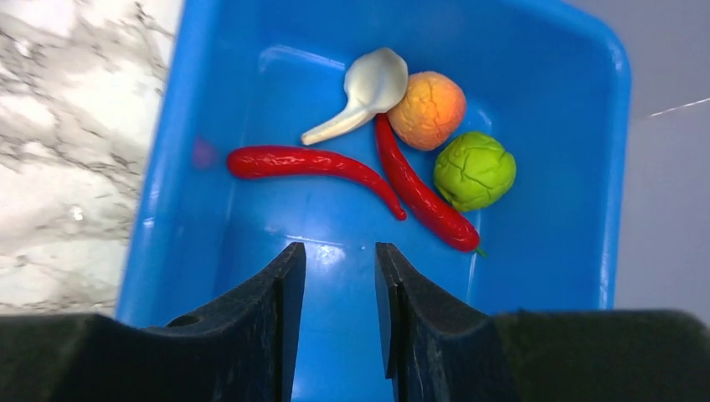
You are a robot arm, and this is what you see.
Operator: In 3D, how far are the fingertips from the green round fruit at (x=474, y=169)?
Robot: 19.0 centimeters, roughly.
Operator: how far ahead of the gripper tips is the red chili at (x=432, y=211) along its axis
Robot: 11.8 centimeters more.
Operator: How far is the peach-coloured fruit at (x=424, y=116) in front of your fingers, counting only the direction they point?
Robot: 16.2 centimeters from the fingertips.
